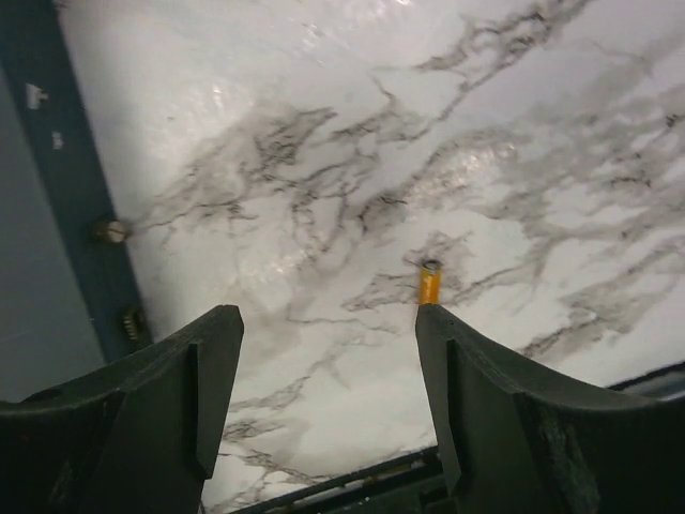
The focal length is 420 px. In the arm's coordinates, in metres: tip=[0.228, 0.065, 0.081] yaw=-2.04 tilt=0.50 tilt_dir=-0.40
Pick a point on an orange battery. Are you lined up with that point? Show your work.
Orange battery: pixel (431, 268)
Where the gripper would land: (338, 247)
Offset right in the image ≈ 0.048 m
Offset up in the image ≈ -0.011 m
Image right, in the arm's axes = (cos(yaw), sin(yaw)) = (cos(-2.04), sin(-2.04)) = (-0.452, -0.892)
Image up, in the arm's axes = (-sin(yaw), cos(yaw)) = (0.892, -0.452)
Move = offset right * image right + offset up * image up = 0.048 * (-0.452, -0.892) + (-0.011) * (0.892, -0.452) = (-0.032, -0.038) m
Target = tip + move = (0.228, 0.065) + (-0.032, -0.038) = (0.196, 0.027) m
Length of the move = sqrt((-0.032)^2 + (-0.038)^2) = 0.050 m
Lined up (within 0.02 m)? 0.050 >= 0.02, so no
